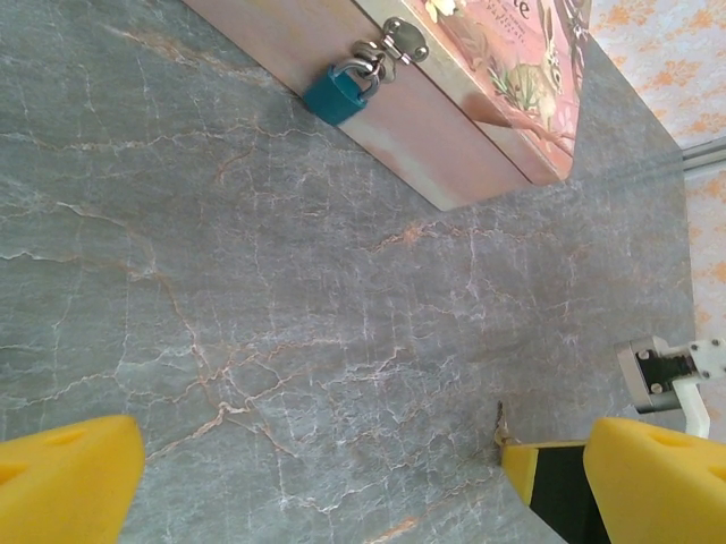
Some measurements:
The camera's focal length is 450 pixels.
> What's the as-the-crow-flies distance from the teal padlock located at (x=337, y=94) to the pink tin located at (x=499, y=102)?
The distance from the teal padlock located at (x=337, y=94) to the pink tin located at (x=499, y=102) is 0.08 meters.
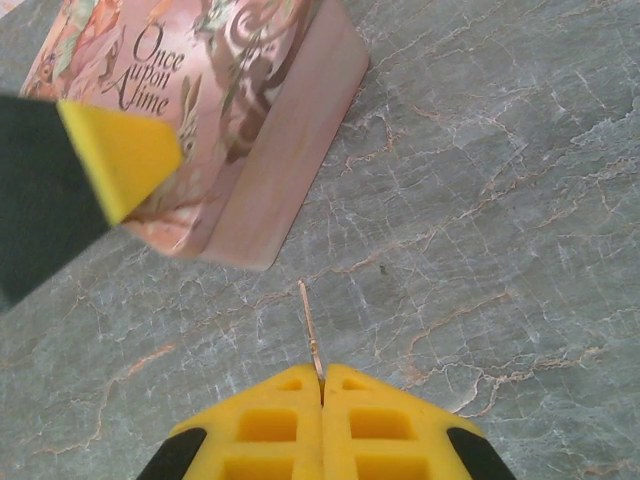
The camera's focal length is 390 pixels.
> What's the as-the-crow-flies distance from point (x=443, y=414) to point (x=522, y=327)?
The distance from point (x=443, y=414) to point (x=522, y=327) is 0.15 meters.
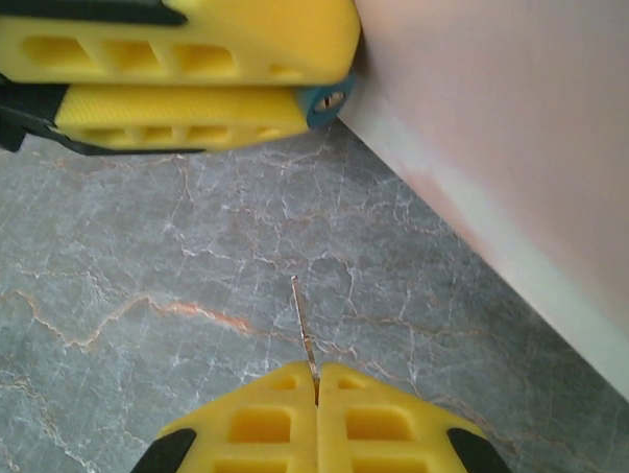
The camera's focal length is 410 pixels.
> What's the as-the-crow-flies distance from the tabletop located at (x=139, y=256) to the padlock located at (x=328, y=100)?
The distance from the tabletop located at (x=139, y=256) to the padlock located at (x=328, y=100) is 0.18 meters.
